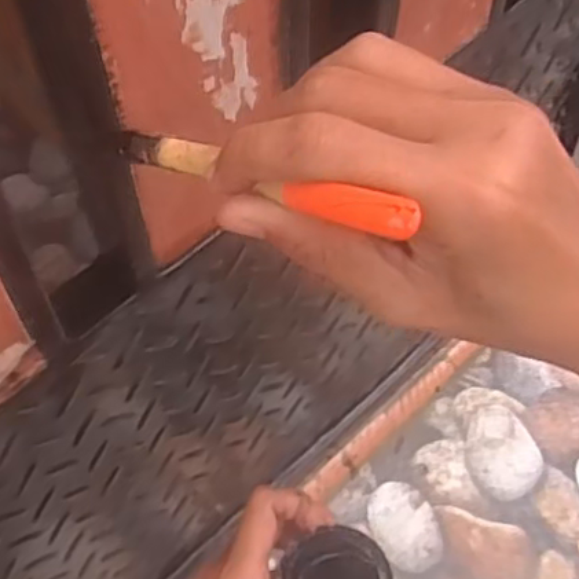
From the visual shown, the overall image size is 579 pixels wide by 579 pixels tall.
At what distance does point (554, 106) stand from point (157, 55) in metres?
0.523

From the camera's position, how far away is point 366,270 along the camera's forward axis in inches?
9.14

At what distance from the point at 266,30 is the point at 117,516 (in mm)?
376

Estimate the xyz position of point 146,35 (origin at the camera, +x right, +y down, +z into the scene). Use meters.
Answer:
(-0.056, -0.098, 0.312)

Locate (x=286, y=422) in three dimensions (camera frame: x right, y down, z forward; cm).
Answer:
(-0.4, 11.5, 73.8)

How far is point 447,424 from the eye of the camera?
0.894m

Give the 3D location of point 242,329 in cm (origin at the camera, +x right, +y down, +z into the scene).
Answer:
(-3.2, 2.6, 55.6)

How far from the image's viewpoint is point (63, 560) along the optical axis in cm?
56.6

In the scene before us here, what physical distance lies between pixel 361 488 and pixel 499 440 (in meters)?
0.157

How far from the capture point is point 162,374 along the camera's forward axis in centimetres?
51.4

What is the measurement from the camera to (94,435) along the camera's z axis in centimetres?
49.9

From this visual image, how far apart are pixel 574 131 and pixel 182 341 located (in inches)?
19.82

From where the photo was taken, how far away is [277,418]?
71.5 centimetres

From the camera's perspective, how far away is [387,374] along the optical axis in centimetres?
83.7

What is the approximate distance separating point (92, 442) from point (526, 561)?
1.708 ft

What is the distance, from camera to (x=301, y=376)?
683mm

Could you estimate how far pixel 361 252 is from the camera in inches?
9.06
